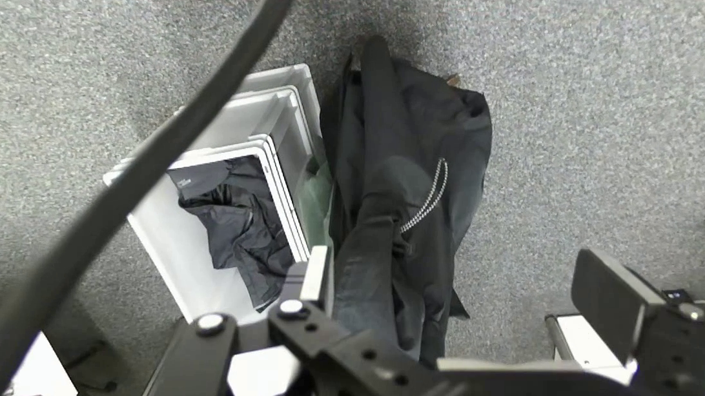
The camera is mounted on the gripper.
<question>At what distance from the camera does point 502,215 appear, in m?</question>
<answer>approx. 1.919 metres</answer>
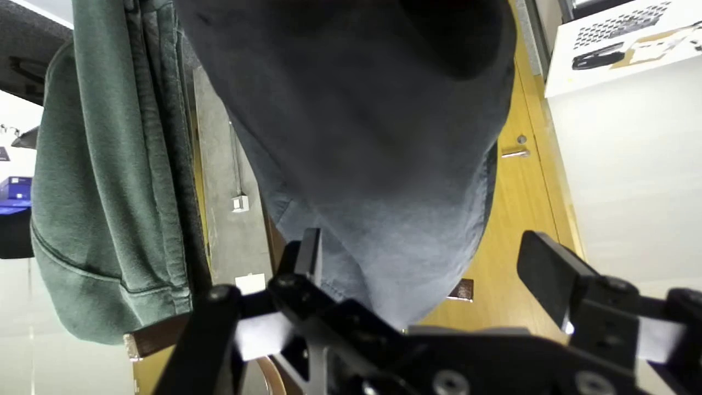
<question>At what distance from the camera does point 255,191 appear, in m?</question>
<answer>approx. 2.266 metres</answer>
